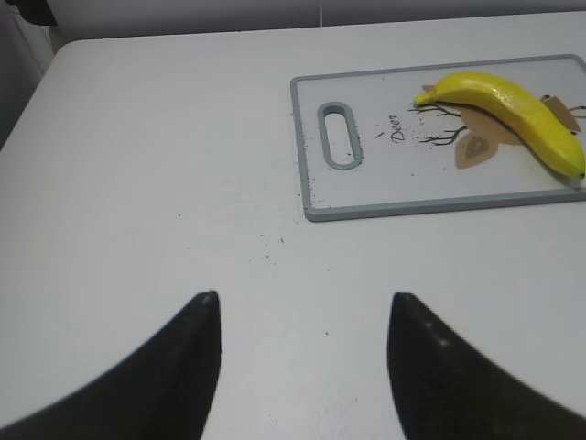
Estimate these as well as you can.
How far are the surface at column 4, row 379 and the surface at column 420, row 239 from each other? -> 35.3 cm
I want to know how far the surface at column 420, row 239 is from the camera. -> 40.6 cm
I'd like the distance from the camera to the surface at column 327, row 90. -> 54.3 cm
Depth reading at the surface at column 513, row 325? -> 35.1 cm
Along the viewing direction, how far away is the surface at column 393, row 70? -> 56.1 cm
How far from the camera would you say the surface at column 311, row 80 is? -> 55.7 cm
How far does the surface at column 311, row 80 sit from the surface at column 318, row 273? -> 27.3 cm
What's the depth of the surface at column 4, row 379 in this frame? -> 34.0 cm
